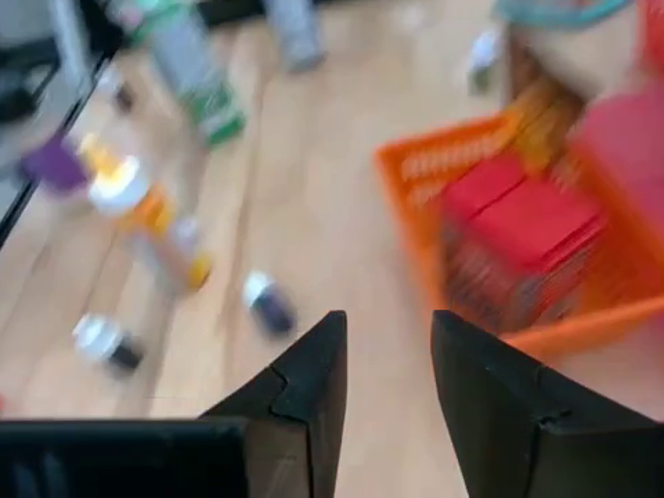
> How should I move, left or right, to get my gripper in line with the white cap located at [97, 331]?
left
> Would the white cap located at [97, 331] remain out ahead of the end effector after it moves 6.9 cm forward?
yes
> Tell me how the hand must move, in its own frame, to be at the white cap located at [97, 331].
15.5 cm to the left, 8.0 cm down, 13.1 cm forward
